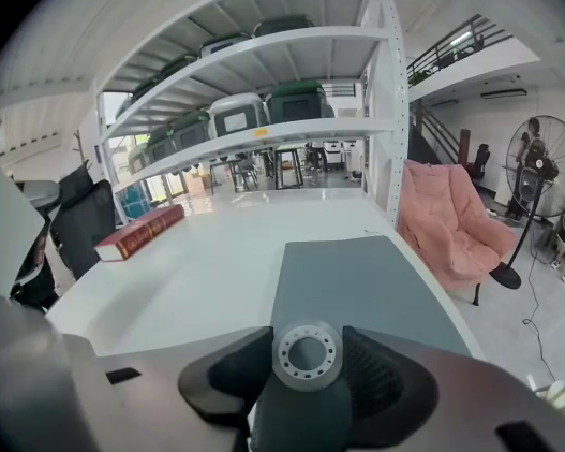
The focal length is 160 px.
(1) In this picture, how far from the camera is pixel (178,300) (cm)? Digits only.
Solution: 19.1
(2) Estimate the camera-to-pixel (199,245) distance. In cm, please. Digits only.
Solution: 33.1
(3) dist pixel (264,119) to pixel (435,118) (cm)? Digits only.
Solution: 570.2
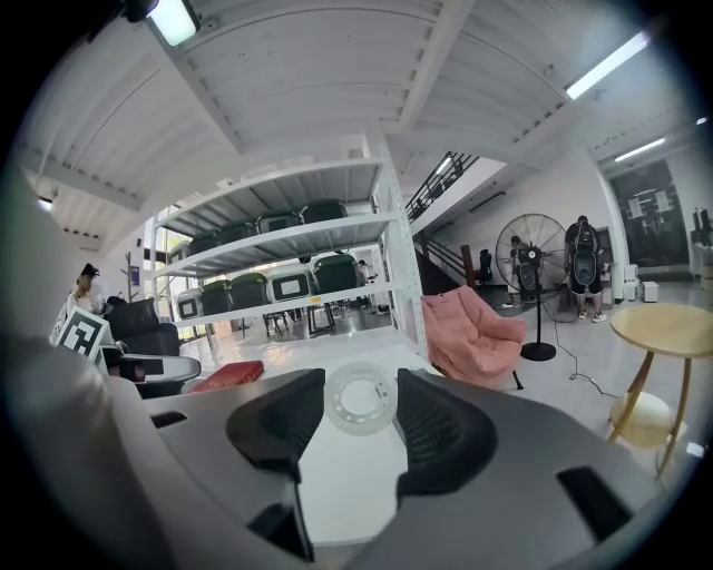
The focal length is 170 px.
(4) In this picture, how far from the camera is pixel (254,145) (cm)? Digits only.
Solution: 145.9
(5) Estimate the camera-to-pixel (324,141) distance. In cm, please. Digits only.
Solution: 157.6
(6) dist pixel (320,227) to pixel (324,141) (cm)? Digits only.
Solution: 142.6
